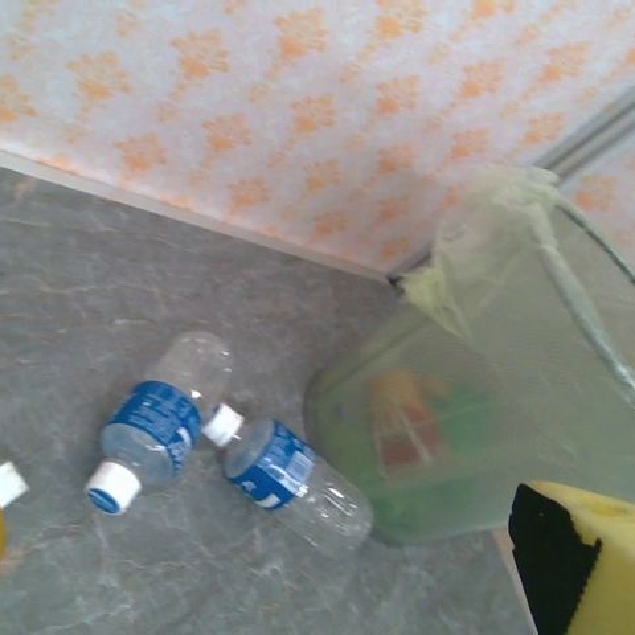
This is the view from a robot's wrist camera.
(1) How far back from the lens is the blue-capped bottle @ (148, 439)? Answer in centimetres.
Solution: 35.4 centimetres
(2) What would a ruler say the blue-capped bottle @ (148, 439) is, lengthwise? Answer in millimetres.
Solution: 163 millimetres
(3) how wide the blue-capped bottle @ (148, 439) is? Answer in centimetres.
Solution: 5.8 centimetres
